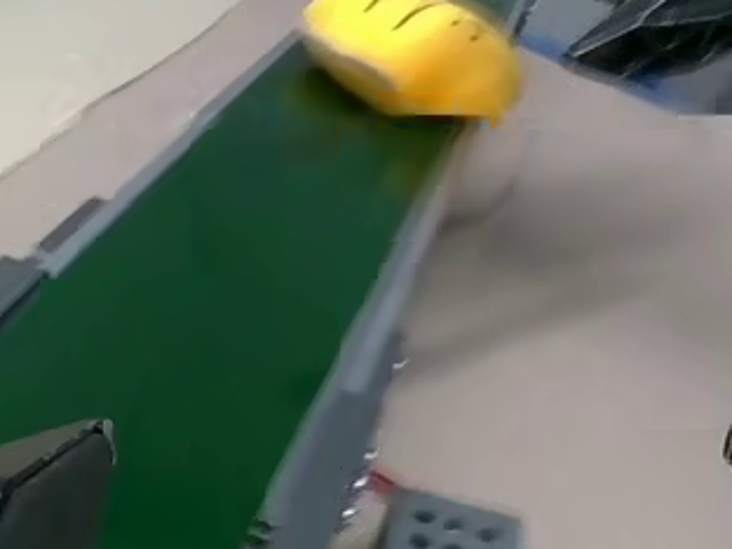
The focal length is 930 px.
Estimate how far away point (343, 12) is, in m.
0.329
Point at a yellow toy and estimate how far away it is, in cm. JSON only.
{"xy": [409, 45], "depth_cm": 31.9}
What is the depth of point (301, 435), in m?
0.213
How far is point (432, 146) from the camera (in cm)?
32.5
